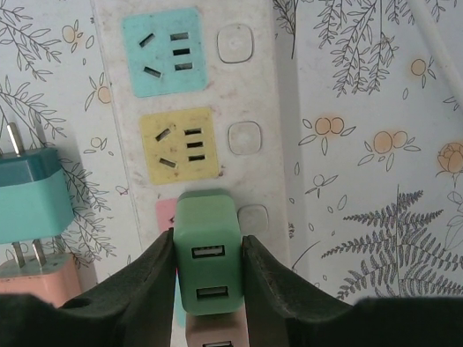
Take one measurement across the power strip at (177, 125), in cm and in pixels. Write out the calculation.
Actual size ≈ 7.5 cm
Endpoints: (118, 130), (279, 118)
Size in pixels = √((279 - 118)² + (130 - 118)²) = 161 px
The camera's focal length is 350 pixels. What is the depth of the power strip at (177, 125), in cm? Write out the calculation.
Depth = focal length × actual size / size in pixels = 350 × 7.5 / 161 = 16.3 cm
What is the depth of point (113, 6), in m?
0.146
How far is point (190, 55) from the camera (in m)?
0.153
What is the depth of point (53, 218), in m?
0.181
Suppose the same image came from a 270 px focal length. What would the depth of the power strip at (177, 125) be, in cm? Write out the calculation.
Depth = focal length × actual size / size in pixels = 270 × 7.5 / 161 = 12.6 cm
